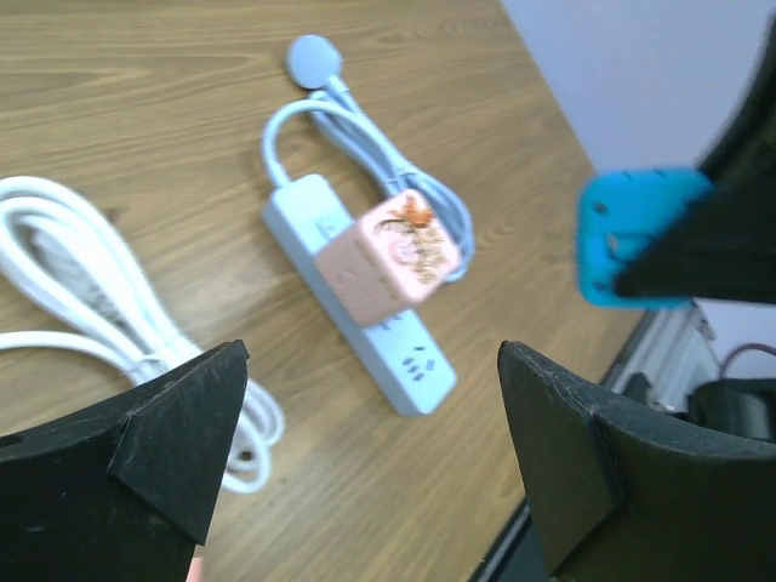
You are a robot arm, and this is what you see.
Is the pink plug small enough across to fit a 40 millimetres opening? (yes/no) no
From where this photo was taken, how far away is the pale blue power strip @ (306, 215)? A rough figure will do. 299 millimetres
